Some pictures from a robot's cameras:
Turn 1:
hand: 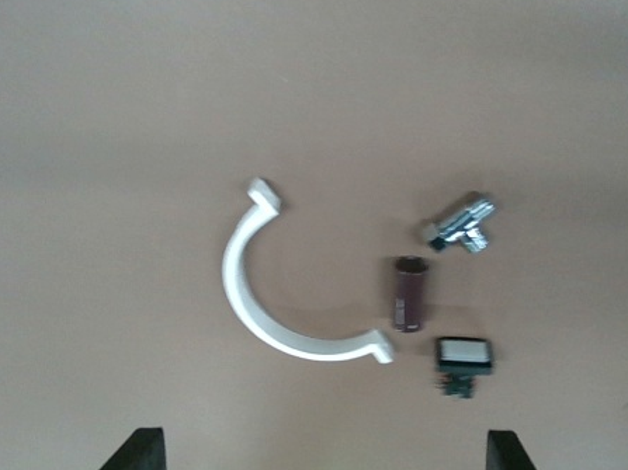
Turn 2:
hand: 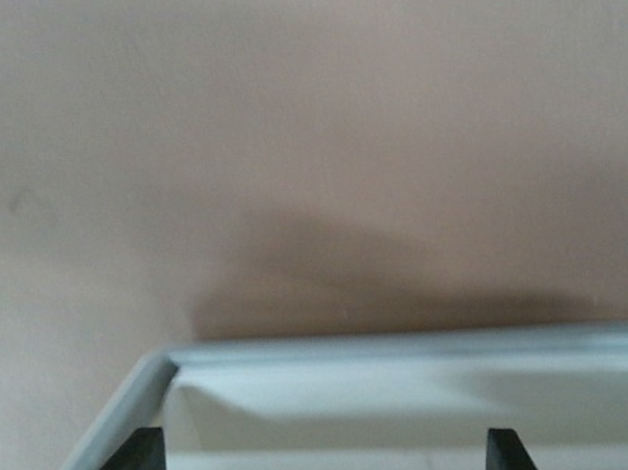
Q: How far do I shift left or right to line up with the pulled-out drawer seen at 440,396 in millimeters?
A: right: 50
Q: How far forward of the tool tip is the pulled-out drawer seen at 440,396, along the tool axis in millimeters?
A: 106
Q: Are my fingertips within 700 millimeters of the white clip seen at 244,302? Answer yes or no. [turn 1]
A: Yes
